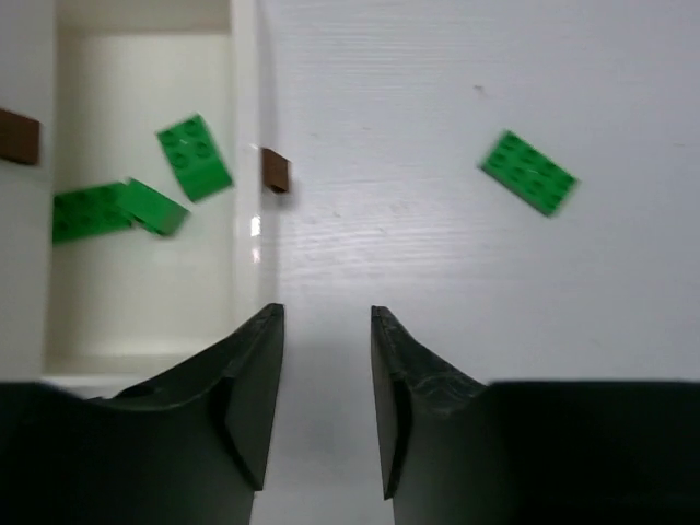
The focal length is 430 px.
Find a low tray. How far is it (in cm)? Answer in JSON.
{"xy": [246, 108], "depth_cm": 23.3}
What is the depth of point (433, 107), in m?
0.313
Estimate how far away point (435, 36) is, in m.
0.317
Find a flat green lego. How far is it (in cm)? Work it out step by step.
Pixel: (528, 172)
Opposite edges: (492, 147), (564, 200)
Span in pixels = √((564 − 492)² + (200 − 147)²) = 89 px
Real span ≈ 6.2 cm
Depth = focal length × real span ÷ span in pixels = 430 × 6.2 ÷ 89 = 30.0 cm
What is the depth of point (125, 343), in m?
0.297
